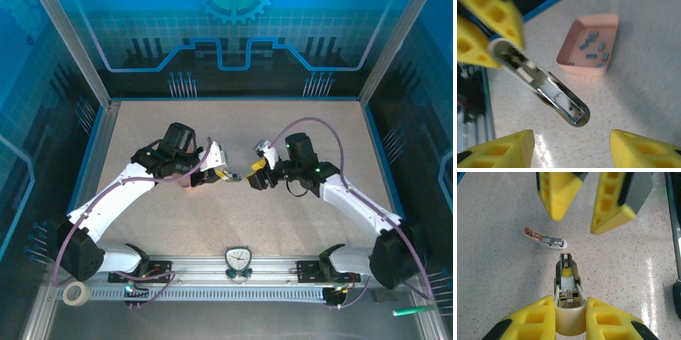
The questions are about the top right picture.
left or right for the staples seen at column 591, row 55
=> right
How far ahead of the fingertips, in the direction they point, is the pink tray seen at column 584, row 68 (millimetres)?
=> roughly 225mm
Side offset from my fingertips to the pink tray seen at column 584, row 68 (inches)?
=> right by 1.3in
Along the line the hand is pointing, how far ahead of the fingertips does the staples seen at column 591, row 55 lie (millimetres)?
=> roughly 292mm
